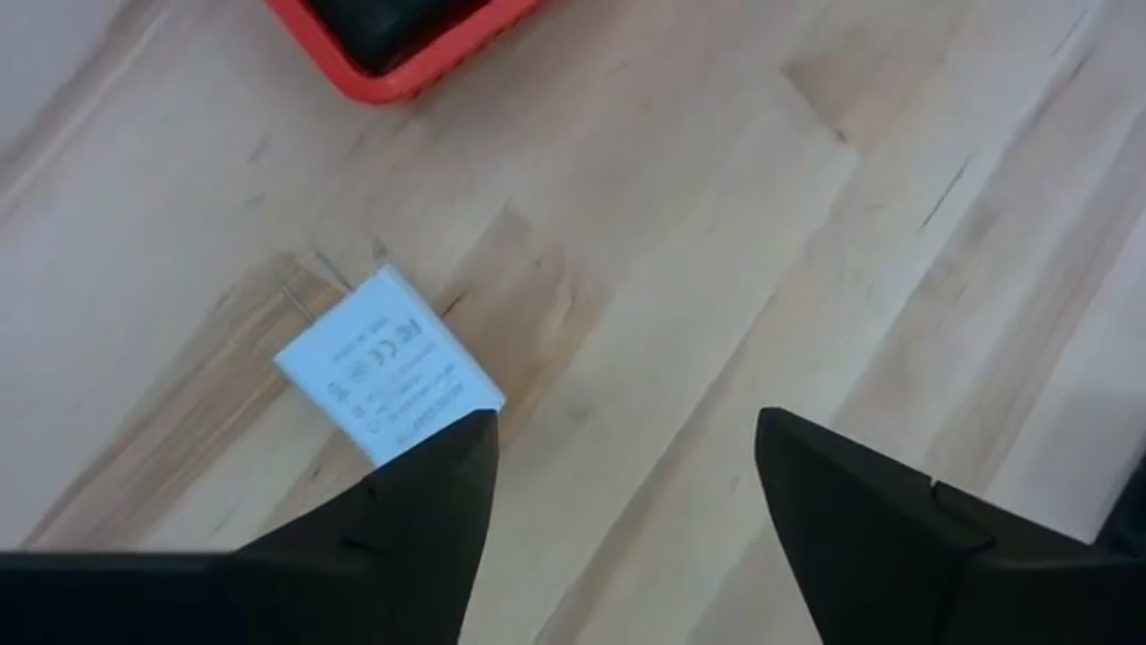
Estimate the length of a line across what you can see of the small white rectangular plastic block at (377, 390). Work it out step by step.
True span: about 3.6 cm
Opposite edges: (337, 425), (449, 329)
Apparent span = sqrt((449 - 337)^2 + (425 - 329)^2) = 148 px
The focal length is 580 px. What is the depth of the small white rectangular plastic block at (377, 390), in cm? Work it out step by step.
Depth = focal length * true span / apparent span = 580 * 3.6 / 148 = 14.1 cm
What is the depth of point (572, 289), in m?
0.18
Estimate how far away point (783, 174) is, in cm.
19.7
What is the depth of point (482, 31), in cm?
11.4
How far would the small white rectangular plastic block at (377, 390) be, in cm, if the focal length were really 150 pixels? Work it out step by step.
Depth = focal length * true span / apparent span = 150 * 3.6 / 148 = 3.6 cm
